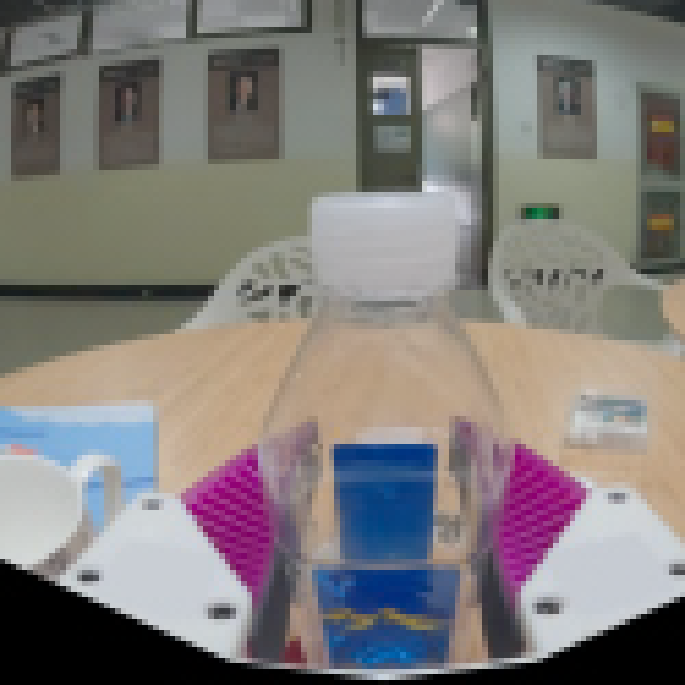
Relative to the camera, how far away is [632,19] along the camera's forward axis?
314.8 centimetres

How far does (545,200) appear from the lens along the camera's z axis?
3.813 meters

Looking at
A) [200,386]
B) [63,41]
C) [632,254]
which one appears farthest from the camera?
[632,254]

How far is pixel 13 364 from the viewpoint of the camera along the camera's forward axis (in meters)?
2.572

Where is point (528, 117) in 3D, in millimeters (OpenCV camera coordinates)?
(1591, -1875, 3547)

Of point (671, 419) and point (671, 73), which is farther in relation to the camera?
point (671, 73)

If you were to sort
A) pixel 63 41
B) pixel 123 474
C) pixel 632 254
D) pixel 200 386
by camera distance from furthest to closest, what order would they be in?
pixel 632 254, pixel 63 41, pixel 200 386, pixel 123 474

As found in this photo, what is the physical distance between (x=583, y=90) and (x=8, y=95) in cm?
540.9

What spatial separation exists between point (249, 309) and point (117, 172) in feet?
10.250

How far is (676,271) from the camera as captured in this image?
4.079 metres

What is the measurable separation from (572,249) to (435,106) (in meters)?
2.689

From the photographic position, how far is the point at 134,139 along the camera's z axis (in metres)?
3.471

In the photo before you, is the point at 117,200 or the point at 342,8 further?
the point at 117,200

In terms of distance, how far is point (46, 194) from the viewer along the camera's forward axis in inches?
141.40

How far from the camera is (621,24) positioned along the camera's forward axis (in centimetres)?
317.6

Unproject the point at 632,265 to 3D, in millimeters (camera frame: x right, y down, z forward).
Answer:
(2837, -642, 4052)

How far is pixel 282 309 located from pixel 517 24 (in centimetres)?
364.3

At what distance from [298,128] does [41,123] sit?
2436 mm

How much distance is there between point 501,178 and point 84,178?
363.5 centimetres

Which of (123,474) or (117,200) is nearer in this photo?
(123,474)

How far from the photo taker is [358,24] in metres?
3.213

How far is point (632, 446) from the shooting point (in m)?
0.340

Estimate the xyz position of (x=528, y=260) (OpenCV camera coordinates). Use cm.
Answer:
(62.4, -26.1, 150.9)
